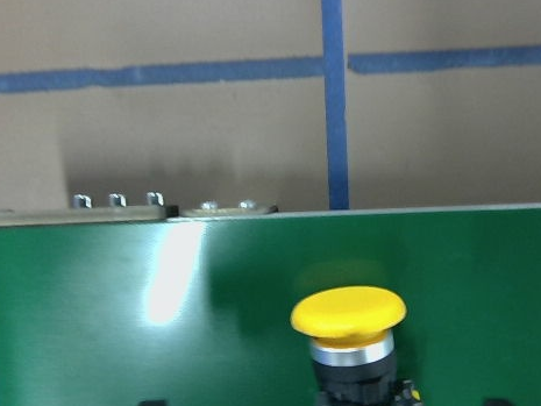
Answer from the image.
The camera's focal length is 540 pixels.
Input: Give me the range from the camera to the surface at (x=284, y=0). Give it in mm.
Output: 269 millimetres.
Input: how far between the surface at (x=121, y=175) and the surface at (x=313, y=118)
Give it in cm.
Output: 10 centimetres.
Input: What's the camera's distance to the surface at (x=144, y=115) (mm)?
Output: 275 millimetres.
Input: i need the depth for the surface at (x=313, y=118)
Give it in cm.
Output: 27 centimetres.
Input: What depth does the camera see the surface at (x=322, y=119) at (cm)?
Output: 27 centimetres.
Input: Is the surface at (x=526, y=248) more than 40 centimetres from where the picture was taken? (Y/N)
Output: N.
